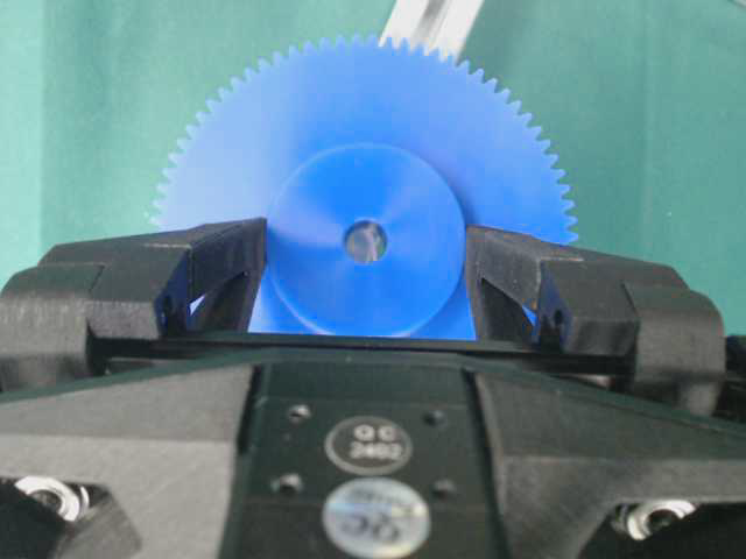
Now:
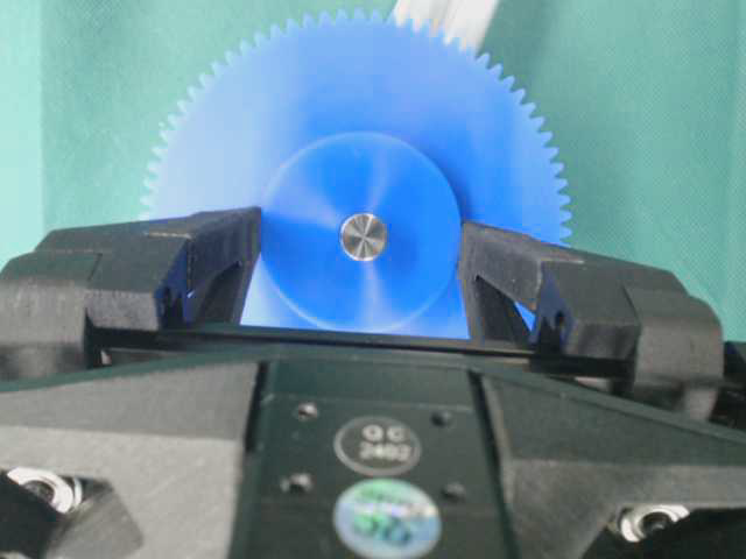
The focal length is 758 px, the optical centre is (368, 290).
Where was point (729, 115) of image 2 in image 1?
[633, 219]
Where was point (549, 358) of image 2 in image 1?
on the gripper
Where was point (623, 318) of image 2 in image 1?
moved
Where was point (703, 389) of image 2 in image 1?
moved
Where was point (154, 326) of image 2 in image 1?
moved
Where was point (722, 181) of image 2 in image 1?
hidden
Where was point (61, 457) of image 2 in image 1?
moved
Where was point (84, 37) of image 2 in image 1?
[82, 134]
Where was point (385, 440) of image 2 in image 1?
moved
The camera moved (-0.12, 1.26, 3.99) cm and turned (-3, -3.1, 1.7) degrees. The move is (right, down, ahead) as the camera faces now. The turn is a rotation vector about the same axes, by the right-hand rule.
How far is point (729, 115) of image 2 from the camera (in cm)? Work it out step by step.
Same point in image 1: (633, 219)
Lens distortion: small
With the camera's turn undone = (633, 219) rotated by (3, 3.1, -1.7) degrees = (679, 168)
Disparity in y = 168 - 115 = 53 px
Pixels from centre = 168 - 290 = -122 px
Depth = (focal length × move down - pixels from centre × move ahead) / disparity = (758 × 1.26 - (-122) × 3.99) / 53 = (955.08 - (-486.78)) / 53 = 1441.86 / 53 = 27.2 cm
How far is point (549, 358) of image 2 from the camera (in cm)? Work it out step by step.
Same point in image 1: it moves with the camera, so can't triangulate
Estimated depth ≈ 12.5 cm
